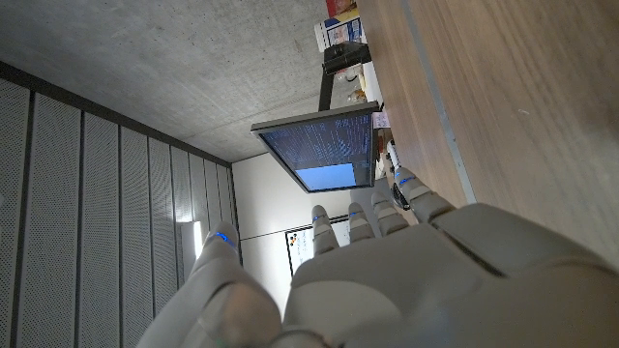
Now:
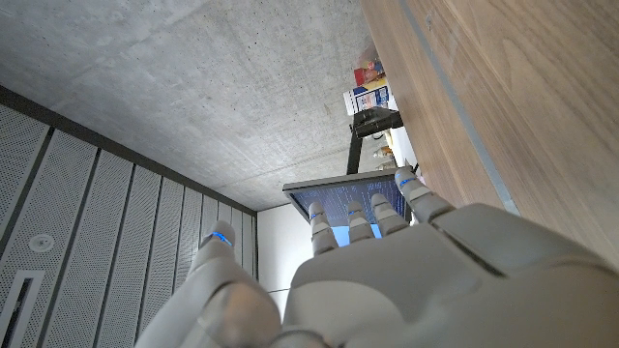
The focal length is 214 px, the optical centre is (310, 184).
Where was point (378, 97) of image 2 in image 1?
[351, 30]
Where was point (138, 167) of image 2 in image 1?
[88, 115]
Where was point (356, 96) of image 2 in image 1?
[327, 29]
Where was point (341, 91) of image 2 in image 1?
[313, 23]
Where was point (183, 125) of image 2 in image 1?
[133, 63]
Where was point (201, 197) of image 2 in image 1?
[168, 149]
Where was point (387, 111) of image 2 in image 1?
[357, 45]
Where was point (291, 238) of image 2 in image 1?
[270, 189]
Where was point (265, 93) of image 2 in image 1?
[227, 24]
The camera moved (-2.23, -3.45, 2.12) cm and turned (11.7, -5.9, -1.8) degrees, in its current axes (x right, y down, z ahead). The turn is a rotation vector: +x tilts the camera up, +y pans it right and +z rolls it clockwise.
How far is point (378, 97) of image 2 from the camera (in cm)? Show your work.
Same point in image 1: (351, 30)
Lens distortion: small, but non-square pixels can throw off triangulation
Depth by eye ≈ 97.2 cm
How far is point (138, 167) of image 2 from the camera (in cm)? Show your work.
Same point in image 1: (88, 115)
Lens distortion: small
Corrected for the turn = (88, 115) rotated by (-11.7, 5.9, 1.8) degrees = (139, 159)
Parallax in y = 159 − 167 = -8 px, too small to triangulate
Depth by eye ≈ 143.3 cm
